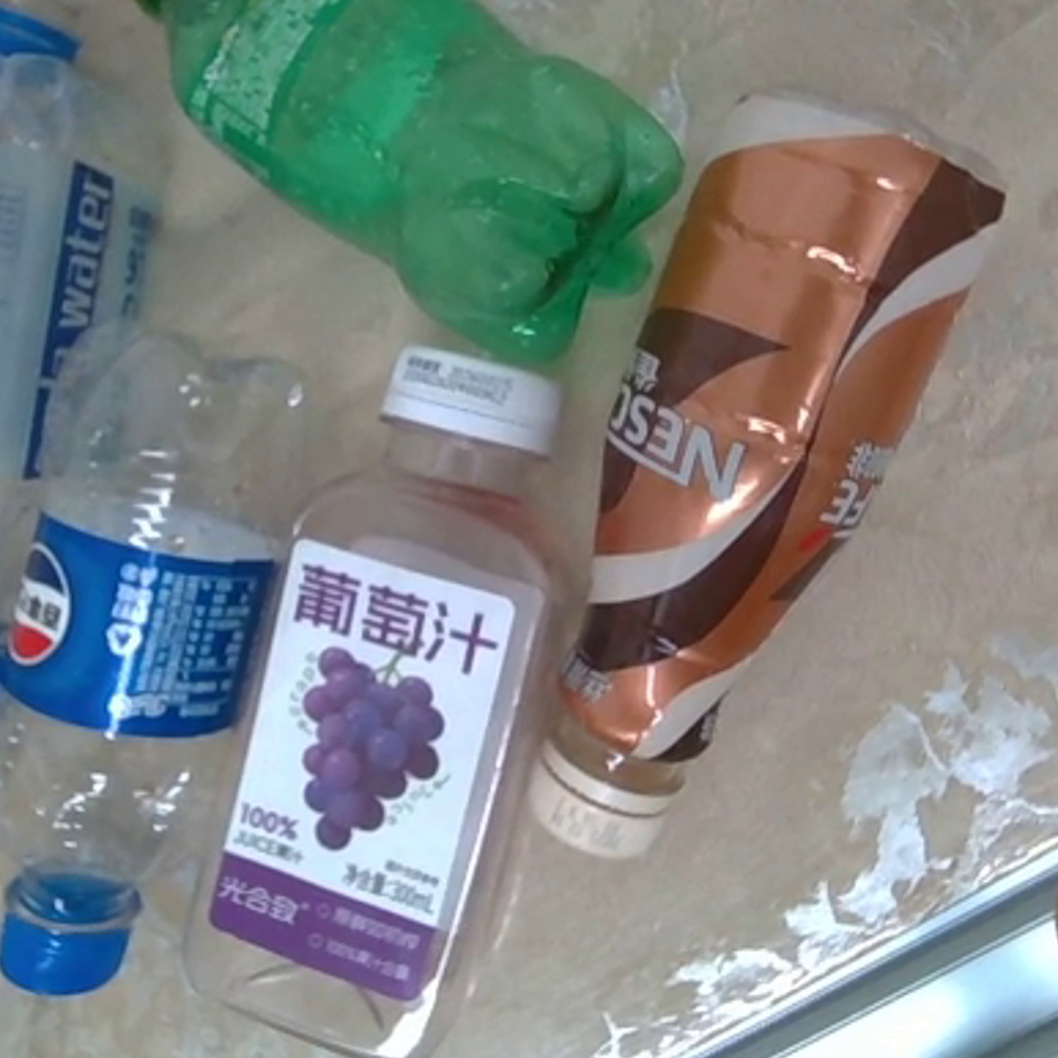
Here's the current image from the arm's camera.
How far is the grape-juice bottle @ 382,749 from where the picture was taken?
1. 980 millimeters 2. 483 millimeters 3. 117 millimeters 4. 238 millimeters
4
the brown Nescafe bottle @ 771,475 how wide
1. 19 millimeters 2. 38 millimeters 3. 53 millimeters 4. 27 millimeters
3
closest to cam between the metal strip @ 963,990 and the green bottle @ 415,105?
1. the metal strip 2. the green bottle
2
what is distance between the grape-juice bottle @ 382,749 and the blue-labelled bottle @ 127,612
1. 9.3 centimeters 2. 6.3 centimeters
2
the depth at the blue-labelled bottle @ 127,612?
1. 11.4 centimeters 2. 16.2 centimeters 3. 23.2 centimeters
3
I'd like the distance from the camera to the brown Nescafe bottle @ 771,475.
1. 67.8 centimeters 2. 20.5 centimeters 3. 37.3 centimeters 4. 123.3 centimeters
2
